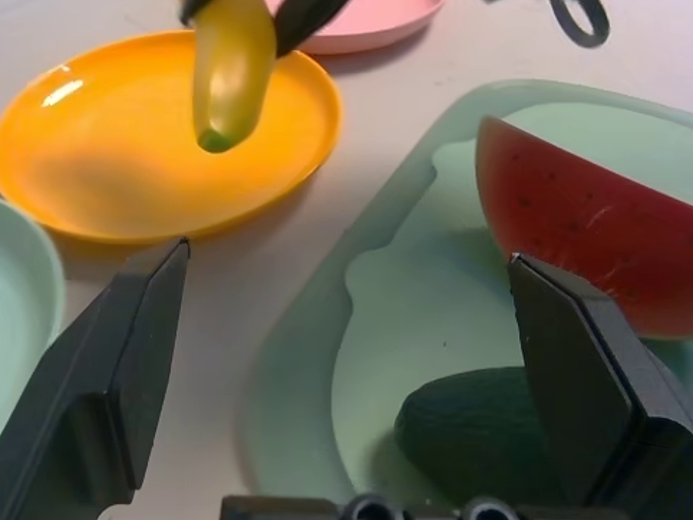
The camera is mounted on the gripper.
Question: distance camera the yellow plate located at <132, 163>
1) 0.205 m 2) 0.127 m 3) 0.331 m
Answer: 3

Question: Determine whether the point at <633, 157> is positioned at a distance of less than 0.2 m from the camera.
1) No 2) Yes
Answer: 1

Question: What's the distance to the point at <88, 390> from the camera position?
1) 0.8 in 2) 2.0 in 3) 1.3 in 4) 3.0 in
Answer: 4

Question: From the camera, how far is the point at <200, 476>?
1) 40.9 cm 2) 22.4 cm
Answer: 2

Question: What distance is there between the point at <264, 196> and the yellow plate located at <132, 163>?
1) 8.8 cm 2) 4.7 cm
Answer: 1

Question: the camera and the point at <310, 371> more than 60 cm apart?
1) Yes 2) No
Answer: 2

